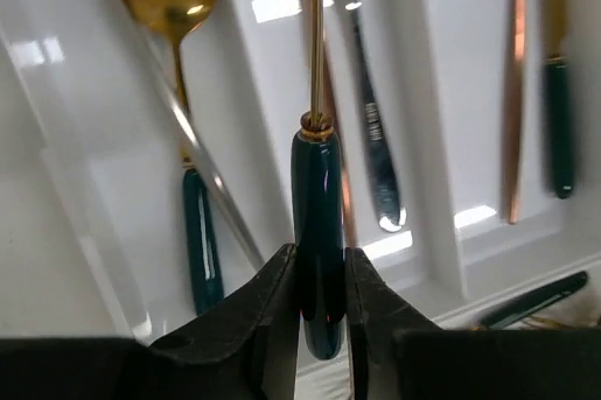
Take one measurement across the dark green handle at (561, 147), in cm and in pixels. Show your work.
Physical size ≈ 8.3 cm
Edge pixels: (556, 57), (564, 198)
Size in pixels = √((564 − 556)² + (198 − 57)²) = 141 px
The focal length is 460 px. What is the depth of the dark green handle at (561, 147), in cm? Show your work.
Distance from the camera = focal length × physical size / size in pixels = 460 × 8.3 / 141 = 27.1 cm
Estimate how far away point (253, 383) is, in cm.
6.7
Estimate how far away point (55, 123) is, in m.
0.176
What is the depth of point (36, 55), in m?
0.177
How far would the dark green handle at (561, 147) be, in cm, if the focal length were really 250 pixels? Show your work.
Distance from the camera = focal length × physical size / size in pixels = 250 × 8.3 / 141 = 14.7 cm
